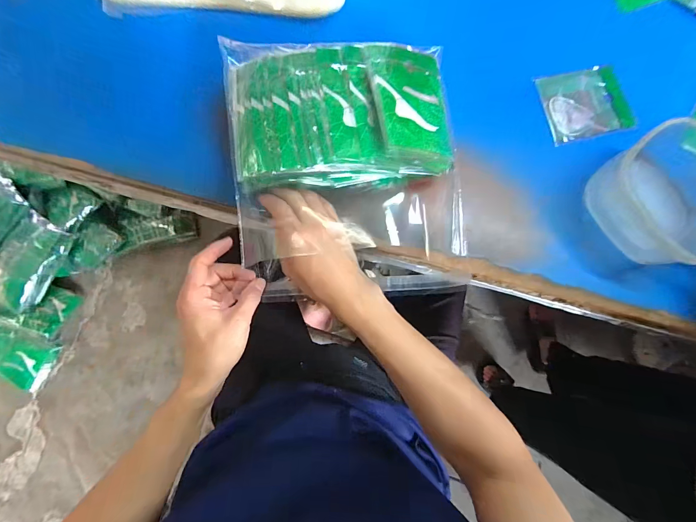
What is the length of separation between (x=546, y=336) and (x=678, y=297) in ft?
2.759

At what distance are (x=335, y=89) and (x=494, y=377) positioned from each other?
41.89 inches

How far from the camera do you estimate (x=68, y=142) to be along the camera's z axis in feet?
1.247

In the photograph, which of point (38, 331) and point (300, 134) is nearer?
point (300, 134)

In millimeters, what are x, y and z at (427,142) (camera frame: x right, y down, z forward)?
(90, -133, 354)

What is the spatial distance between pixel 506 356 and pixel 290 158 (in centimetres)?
116.2

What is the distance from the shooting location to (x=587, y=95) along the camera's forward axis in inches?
18.43

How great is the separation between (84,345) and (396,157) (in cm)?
120.5

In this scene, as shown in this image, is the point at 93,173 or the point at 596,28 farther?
the point at 596,28

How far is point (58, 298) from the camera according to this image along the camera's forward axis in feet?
3.249

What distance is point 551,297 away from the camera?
428 millimetres

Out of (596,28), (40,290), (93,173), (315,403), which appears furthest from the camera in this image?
(40,290)

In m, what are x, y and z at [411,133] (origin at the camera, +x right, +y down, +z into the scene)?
(0.070, -0.139, 0.344)

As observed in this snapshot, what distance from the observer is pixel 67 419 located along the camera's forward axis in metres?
1.004

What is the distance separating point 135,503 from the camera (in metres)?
0.299

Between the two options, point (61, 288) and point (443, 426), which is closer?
point (443, 426)

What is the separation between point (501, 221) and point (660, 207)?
212mm

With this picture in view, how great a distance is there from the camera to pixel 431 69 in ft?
1.285

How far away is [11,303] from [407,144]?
1.206 metres

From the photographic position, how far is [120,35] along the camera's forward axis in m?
0.409

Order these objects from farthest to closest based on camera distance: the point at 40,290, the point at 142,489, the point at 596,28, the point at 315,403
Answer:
1. the point at 40,290
2. the point at 596,28
3. the point at 315,403
4. the point at 142,489

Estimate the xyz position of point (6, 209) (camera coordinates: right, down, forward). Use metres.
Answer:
(-0.970, -0.146, 0.897)

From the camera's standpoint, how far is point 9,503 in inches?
37.67
